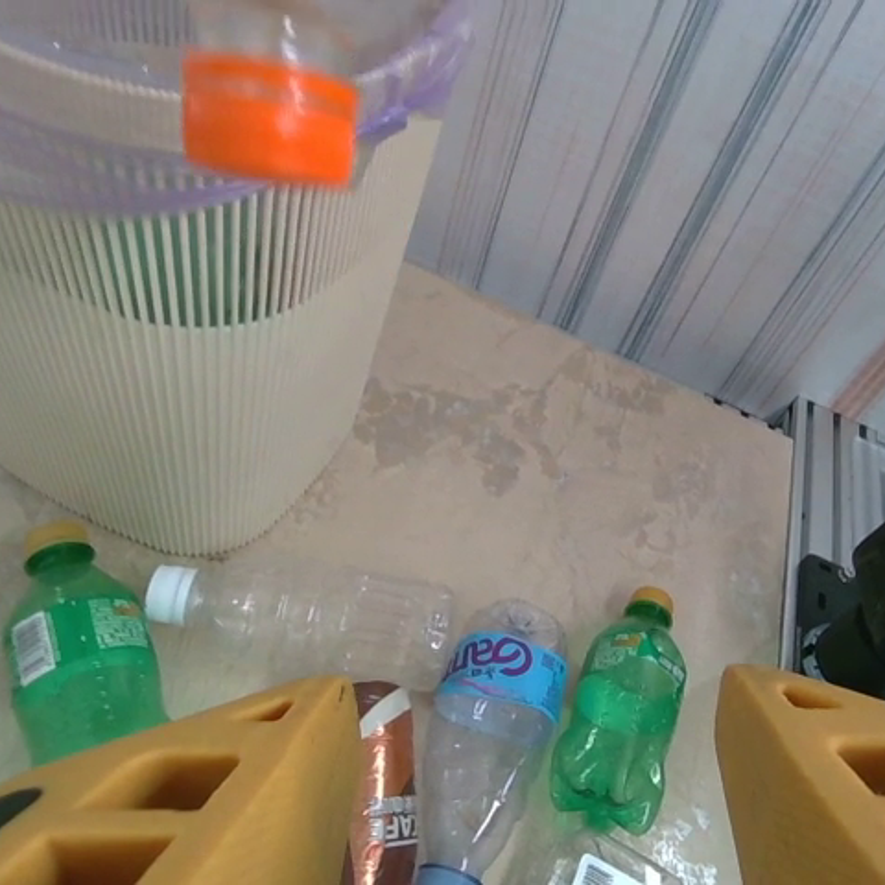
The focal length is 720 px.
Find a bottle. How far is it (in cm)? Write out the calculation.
Position in the image: (613, 745)
Edge pixels: (573, 698), (674, 718)
Size in the image = sqrt((674 - 573)^2 + (718 - 698)^2) = 103 px
Physical size: about 5.8 cm
Depth = focal length * physical size / size in the image = 720 * 5.8 / 103 = 40.5 cm
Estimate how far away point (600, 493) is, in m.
0.575
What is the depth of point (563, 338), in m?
0.696
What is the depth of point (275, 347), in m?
0.335
